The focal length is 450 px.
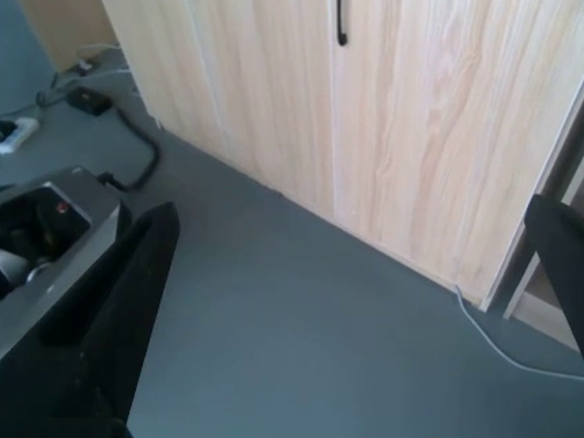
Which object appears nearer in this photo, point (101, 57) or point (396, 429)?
point (396, 429)

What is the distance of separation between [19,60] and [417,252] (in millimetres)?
1844

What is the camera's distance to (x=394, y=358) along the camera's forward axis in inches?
39.62

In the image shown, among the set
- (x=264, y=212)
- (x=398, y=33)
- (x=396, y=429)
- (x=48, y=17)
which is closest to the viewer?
(x=398, y=33)

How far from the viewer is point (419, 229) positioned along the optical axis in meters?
0.991

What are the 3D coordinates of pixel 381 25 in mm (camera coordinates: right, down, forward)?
(151, -318, 744)

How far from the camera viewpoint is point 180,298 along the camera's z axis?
3.817ft

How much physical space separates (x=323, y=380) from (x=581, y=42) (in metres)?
0.785

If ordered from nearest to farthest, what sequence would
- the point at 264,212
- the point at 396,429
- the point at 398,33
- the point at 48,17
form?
1. the point at 398,33
2. the point at 396,429
3. the point at 264,212
4. the point at 48,17

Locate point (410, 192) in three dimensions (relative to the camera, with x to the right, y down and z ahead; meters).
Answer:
(0.253, -0.055, 0.939)

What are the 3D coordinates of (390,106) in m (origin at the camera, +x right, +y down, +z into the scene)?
(0.185, -0.207, 0.835)

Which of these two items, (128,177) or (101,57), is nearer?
(128,177)

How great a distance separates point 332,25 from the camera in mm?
804

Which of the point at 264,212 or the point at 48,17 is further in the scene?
the point at 48,17

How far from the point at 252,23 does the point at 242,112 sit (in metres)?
0.253

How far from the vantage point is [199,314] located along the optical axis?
1129mm

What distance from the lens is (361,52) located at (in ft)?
2.633

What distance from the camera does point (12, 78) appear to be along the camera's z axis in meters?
1.875

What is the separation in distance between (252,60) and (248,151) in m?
0.293

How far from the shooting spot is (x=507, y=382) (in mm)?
951

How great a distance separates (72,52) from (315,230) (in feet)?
4.117

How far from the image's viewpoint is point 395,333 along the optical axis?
3.418 ft

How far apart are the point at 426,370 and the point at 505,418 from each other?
0.179 metres
